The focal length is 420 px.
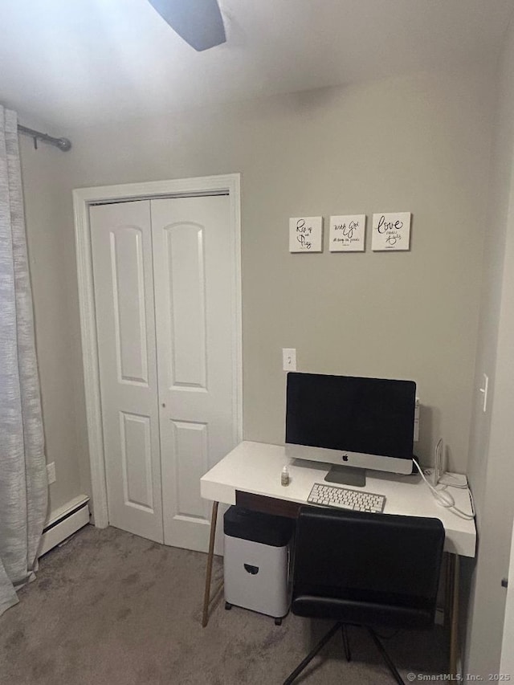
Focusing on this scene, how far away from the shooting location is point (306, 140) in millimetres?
1965

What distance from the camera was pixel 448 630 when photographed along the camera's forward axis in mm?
1915

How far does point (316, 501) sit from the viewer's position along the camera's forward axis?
66.3 inches

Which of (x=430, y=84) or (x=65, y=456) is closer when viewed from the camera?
(x=430, y=84)

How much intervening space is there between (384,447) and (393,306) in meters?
0.63

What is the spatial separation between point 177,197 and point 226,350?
0.87 m

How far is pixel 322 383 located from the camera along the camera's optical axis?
1872 mm

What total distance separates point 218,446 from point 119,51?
191 cm

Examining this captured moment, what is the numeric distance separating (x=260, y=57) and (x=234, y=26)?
237 millimetres

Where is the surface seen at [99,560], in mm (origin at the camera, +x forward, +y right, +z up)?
(2432, -911, -1263)

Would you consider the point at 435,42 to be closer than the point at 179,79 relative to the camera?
Yes

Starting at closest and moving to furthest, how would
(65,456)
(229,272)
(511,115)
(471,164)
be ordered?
(511,115), (471,164), (229,272), (65,456)

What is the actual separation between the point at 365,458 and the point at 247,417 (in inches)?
27.6

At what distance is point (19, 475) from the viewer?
2191 millimetres

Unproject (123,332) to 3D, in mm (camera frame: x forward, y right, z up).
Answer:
(2527, -807, 58)

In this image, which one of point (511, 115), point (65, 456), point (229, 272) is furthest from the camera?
point (65, 456)

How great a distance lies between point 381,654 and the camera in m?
1.74

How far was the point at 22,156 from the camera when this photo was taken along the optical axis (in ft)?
7.46

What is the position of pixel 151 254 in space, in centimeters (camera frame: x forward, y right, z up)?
(236, -60, 49)

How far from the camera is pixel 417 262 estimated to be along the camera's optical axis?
1.85 meters

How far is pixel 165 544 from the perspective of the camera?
2.58 metres

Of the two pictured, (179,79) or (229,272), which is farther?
(229,272)

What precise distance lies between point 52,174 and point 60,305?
769 mm
